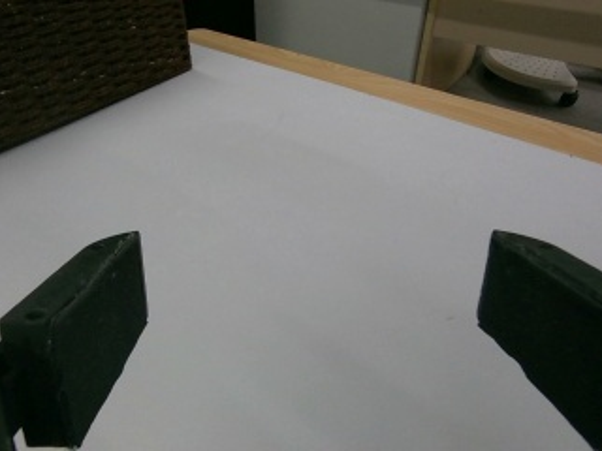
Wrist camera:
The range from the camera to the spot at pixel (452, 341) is 23.4 cm.
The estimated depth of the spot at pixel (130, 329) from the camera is 8.7 cm.
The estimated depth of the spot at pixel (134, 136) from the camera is 40.1 cm.
